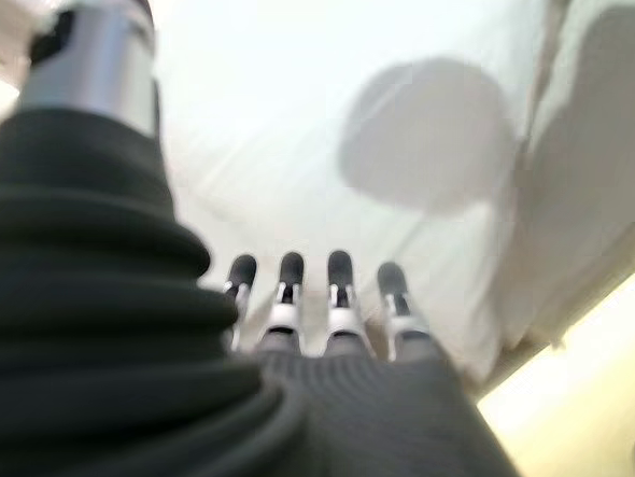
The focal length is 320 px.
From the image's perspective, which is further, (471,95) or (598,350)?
(598,350)

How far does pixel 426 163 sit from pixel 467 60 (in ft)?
0.303

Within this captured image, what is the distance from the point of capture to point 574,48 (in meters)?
0.308

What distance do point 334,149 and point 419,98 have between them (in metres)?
0.088

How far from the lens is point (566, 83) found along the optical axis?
313 mm

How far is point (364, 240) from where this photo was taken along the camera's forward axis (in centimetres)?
30.8

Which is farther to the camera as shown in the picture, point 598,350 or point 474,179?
point 598,350

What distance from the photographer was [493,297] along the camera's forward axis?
315 mm

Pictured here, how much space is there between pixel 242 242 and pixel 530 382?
1.470 ft

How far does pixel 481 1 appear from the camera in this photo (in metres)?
0.287

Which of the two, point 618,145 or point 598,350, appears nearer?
point 618,145

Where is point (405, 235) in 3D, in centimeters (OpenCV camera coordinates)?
(8.0, -0.3, 29.8)

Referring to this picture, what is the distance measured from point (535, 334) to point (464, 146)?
0.222 meters

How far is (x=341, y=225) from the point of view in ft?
1.034

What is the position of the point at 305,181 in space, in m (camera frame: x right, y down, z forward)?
(-0.013, -0.060, 0.335)

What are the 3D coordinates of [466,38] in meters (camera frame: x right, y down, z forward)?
(0.129, -0.175, 0.289)

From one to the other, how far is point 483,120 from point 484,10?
9.6 centimetres

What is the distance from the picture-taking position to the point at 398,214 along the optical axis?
0.980 ft

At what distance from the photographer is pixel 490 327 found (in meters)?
0.319

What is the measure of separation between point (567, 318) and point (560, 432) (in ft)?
0.652

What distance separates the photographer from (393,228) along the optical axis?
0.300 m
